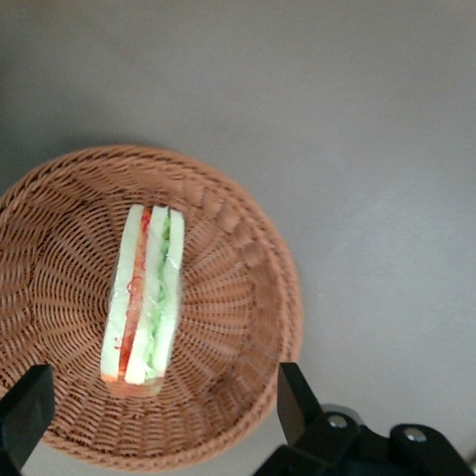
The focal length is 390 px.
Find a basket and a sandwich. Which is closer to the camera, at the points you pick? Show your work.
Basket: pixel (44, 269), depth ≈ 36.6 cm
Sandwich: pixel (143, 294), depth ≈ 28.3 cm
Depths: 28.3 < 36.6
Closer to the camera: sandwich
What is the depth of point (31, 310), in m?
0.38
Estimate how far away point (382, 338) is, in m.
0.38
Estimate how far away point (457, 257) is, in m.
0.36
